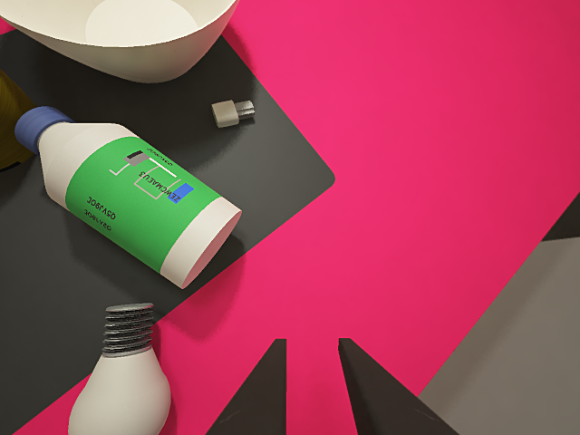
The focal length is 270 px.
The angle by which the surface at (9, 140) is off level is 88 deg.
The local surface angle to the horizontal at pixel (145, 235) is 32 deg.
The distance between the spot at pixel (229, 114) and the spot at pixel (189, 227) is 0.115m.
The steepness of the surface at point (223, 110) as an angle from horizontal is 1 deg.
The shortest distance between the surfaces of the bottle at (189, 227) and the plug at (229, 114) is 0.055m.
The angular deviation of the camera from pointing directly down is 17 deg.
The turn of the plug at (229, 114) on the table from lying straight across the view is 21 deg.
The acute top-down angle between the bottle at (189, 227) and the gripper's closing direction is 34 deg.
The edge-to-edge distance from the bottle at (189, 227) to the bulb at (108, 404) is 0.018m.
